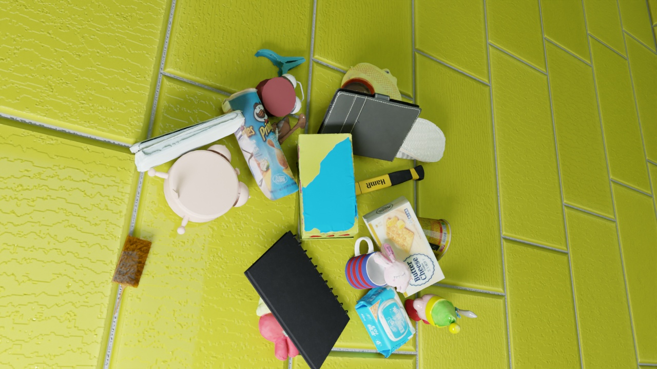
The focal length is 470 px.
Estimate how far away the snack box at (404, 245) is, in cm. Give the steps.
Edges: (383, 205), (425, 288)
True size ≈ 20.9 cm
Size in pixels = √((425 - 383)² + (288 - 205)²) = 93 px
Depth = focal length × true size / size in pixels = 470 × 20.9 / 93 = 105.6 cm
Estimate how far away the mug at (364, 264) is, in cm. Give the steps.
Edges: (365, 236), (365, 289)
True size ≈ 11.6 cm
Size in pixels = 289 - 236 = 53 px
Depth = focal length × true size / size in pixels = 470 × 11.6 / 53 = 102.9 cm
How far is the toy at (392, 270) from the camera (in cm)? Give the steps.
Edges: (375, 252), (407, 287)
True size ≈ 9.9 cm
Size in pixels = √((407 - 375)² + (287 - 252)²) = 47 px
Depth = focal length × true size / size in pixels = 470 × 9.9 / 47 = 99.0 cm
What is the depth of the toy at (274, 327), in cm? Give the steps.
Edges: (259, 299), (297, 355)
True size ≈ 13.0 cm
Size in pixels = √((297 - 259)² + (355 - 299)²) = 68 px
Depth = focal length × true size / size in pixels = 470 × 13.0 / 68 = 89.9 cm
